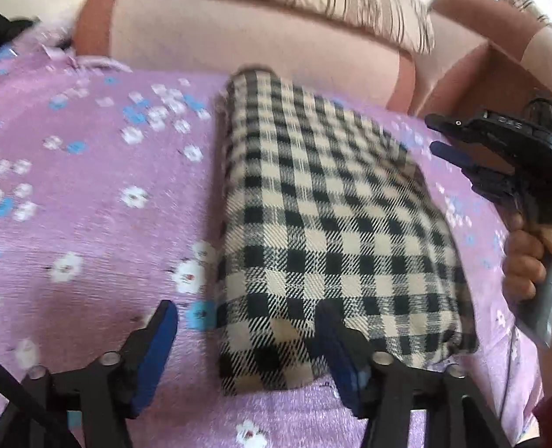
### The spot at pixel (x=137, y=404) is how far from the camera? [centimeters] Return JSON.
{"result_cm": 5.7}

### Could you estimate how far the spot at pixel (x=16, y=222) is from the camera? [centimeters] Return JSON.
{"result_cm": 14.7}

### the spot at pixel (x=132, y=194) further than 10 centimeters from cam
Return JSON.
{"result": true}

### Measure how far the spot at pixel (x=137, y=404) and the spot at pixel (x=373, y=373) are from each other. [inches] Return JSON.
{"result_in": 2.8}

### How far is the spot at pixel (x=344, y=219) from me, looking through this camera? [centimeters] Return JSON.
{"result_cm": 18.7}

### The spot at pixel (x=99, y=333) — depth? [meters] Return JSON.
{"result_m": 0.132}

